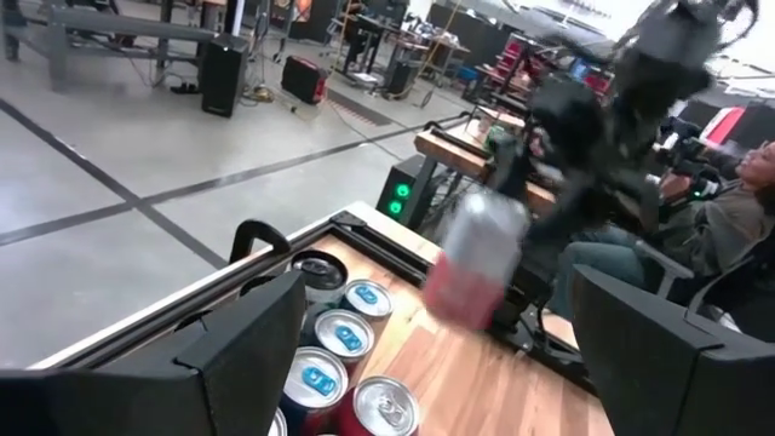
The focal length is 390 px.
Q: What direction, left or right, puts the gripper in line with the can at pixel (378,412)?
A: left
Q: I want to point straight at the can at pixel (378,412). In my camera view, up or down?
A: down
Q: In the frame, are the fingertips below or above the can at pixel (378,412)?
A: above
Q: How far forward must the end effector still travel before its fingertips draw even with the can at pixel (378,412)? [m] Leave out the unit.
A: 0.133
